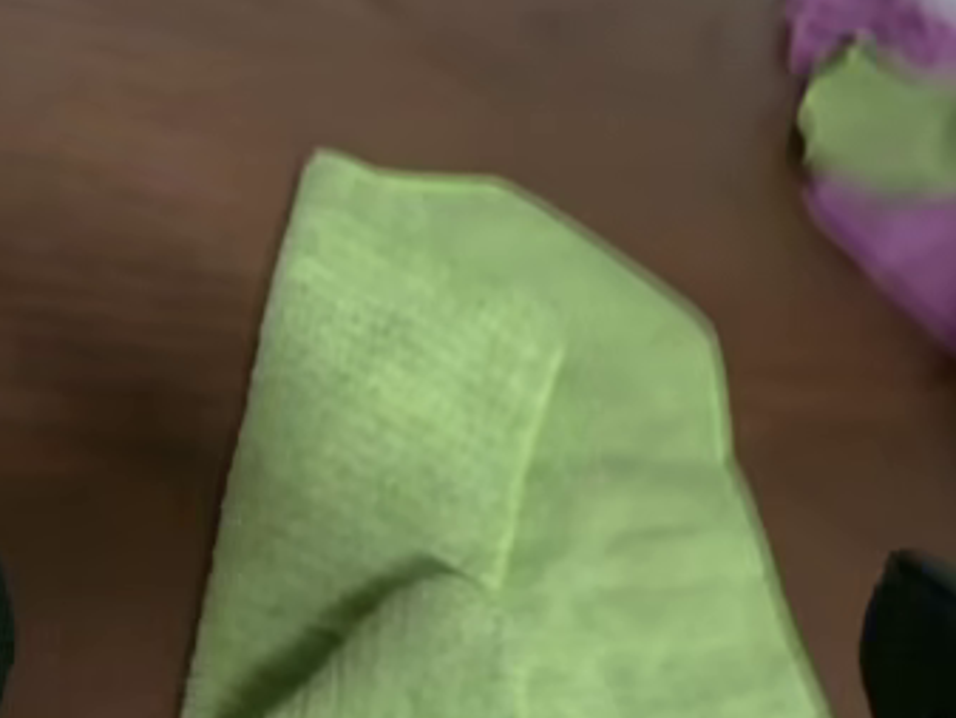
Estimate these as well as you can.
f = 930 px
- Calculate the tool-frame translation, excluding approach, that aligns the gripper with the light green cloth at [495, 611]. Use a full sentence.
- The in-plane displacement from the gripper axis to the light green cloth at [495, 611] amounts to 21 mm to the right and 147 mm down.
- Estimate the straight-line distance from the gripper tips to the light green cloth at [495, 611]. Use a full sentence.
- The distance from the fingertips to the light green cloth at [495, 611] is 202 mm.
